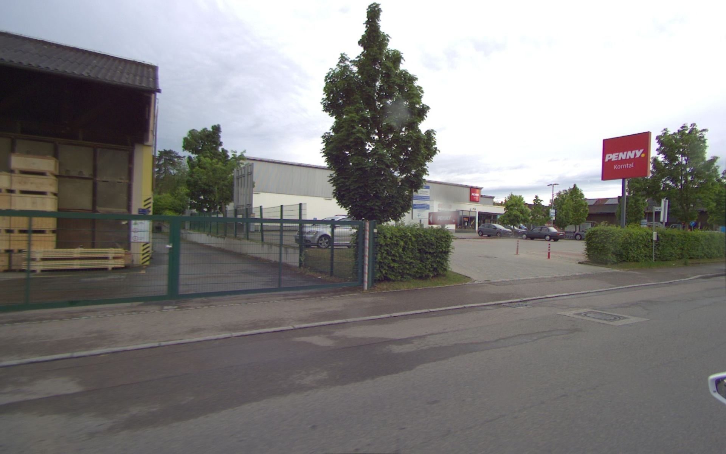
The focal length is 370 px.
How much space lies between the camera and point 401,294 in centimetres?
867

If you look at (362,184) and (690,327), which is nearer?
(690,327)

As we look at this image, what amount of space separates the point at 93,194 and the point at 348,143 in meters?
9.20

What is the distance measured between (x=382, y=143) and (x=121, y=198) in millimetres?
9678

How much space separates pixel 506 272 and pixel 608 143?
10948 millimetres

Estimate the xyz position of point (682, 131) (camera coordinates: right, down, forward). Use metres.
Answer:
(18.31, -5.42, 21.49)

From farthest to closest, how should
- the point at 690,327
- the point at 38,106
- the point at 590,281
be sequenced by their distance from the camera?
the point at 38,106, the point at 590,281, the point at 690,327

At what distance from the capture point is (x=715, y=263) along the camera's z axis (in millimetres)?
18406

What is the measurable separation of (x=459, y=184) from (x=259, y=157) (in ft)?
106

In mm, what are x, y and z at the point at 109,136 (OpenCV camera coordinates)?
(-9140, -3207, 13251)

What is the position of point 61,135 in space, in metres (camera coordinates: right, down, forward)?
(-10.26, -3.05, 12.54)

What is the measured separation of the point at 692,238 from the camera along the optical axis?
2174cm

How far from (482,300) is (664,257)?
16.8 m

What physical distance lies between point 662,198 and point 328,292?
22.0 m

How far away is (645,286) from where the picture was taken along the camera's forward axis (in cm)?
1100

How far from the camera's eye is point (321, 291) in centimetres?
875

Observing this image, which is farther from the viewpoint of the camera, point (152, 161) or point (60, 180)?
point (152, 161)

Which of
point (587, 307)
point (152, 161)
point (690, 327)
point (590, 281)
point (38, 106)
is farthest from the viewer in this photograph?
point (152, 161)

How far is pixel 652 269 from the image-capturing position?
592 inches

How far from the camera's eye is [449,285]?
33.3 feet

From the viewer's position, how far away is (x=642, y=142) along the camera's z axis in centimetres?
1748

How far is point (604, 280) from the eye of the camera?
12071 millimetres

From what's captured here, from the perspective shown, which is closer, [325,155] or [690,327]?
[690,327]
